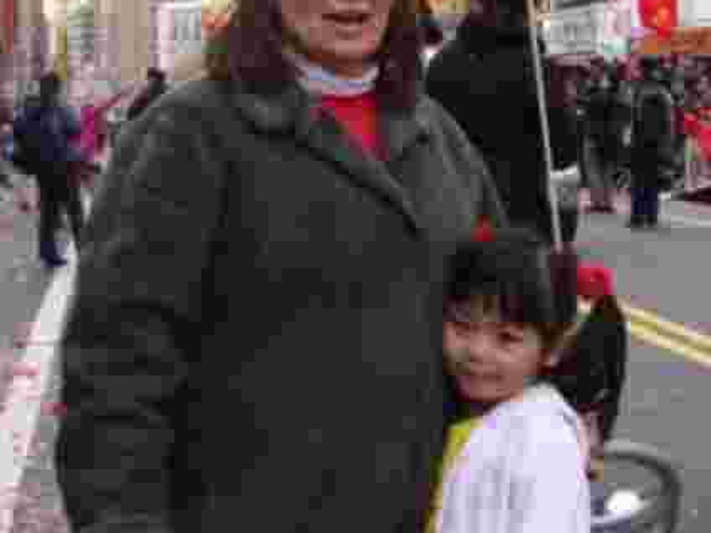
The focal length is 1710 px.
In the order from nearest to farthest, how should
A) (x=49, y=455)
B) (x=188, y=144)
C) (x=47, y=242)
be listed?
(x=188, y=144)
(x=49, y=455)
(x=47, y=242)

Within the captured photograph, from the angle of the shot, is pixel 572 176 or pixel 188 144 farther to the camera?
pixel 572 176

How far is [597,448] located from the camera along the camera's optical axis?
9.56ft

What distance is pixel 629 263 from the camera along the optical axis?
1540 centimetres

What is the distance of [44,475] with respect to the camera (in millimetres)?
7400

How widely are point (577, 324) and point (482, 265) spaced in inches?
15.7

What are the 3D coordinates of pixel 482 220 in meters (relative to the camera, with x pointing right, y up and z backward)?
(0.20, 0.07, -2.74)

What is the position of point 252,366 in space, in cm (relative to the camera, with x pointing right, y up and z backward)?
(-14, -13, -232)

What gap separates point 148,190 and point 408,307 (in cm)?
39

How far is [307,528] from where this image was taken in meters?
2.32

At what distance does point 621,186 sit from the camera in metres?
27.2

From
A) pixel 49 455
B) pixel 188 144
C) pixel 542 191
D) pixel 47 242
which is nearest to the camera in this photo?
pixel 188 144

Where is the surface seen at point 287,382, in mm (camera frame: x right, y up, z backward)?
(-91, -156, -2311)

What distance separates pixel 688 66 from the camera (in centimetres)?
3203

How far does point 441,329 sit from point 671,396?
6304 mm

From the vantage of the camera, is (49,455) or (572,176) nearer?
(572,176)

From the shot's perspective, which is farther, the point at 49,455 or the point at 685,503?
the point at 49,455

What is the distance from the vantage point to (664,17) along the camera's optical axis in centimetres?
2882

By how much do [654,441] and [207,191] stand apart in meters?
5.59

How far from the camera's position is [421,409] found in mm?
2405

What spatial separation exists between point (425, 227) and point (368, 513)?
0.41 m

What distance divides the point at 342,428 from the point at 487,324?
10.0 inches

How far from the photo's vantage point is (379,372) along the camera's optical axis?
2.35 meters
